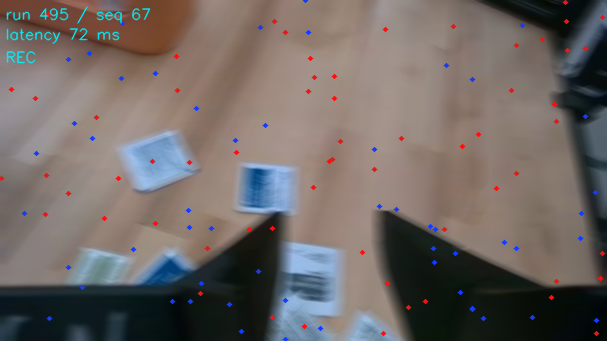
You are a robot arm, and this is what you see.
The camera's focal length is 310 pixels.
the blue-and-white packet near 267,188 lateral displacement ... Left by 1.8 inches.
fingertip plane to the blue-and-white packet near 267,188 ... 6.7 inches.
